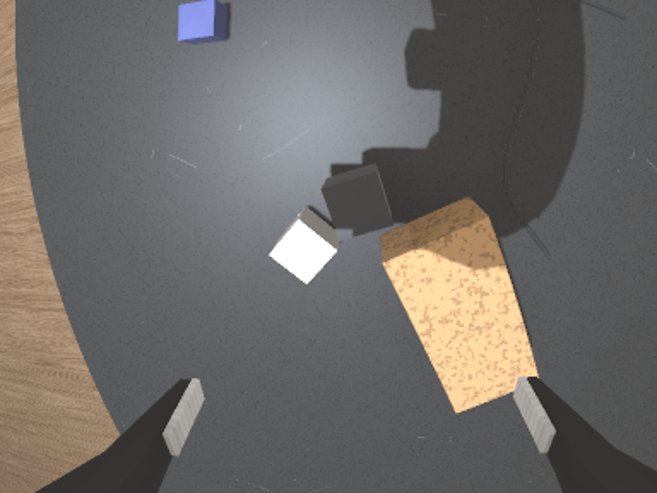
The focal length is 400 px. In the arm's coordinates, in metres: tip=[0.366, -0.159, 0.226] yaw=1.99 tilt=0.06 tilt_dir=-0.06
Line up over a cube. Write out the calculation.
Cube: at (356, 202)
Going straight down, the gripper lands at: (364, 214)
Gap right in the image ≈ -0.005 m
Gap up in the image ≈ 0.008 m
Image right, in the arm's axes = (cos(yaw), sin(yaw)) = (cos(1.99), sin(1.99)) = (-0.407, 0.913)
Image up, in the arm's axes = (-sin(yaw), cos(yaw)) = (-0.913, -0.407)
Move = gap right × image right + gap up × image up = -0.005 × (-0.407, 0.913) + 0.008 × (-0.913, -0.407) = (-0.005, -0.008) m
Goal = tip + move = (0.366, -0.159) + (-0.005, -0.008) = (0.361, -0.167) m
Length of the move = √((-0.005)² + (-0.008)²) = 0.009 m
Already lined up (within 0.02 m)? 0.009 < 0.02, so yes
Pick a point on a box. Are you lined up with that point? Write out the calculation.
Box: at (461, 302)
Going straight down, the gripper lands at: (364, 214)
Gap right in the image ≈ 0.065 m
Gap up in the image ≈ -0.054 m
Image right, in the arm's axes = (cos(yaw), sin(yaw)) = (cos(1.99), sin(1.99)) = (-0.407, 0.913)
Image up, in the arm's axes = (-sin(yaw), cos(yaw)) = (-0.913, -0.407)
Move = gap right × image right + gap up × image up = 0.065 × (-0.407, 0.913) + (-0.054) × (-0.913, -0.407) = (0.023, 0.081) m
Goal = tip + move = (0.366, -0.159) + (0.023, 0.081) = (0.389, -0.078) m
Length of the move = √(0.023² + 0.081²) = 0.084 m
Lined up (within 0.02 m)? 0.084 ≥ 0.02, so no
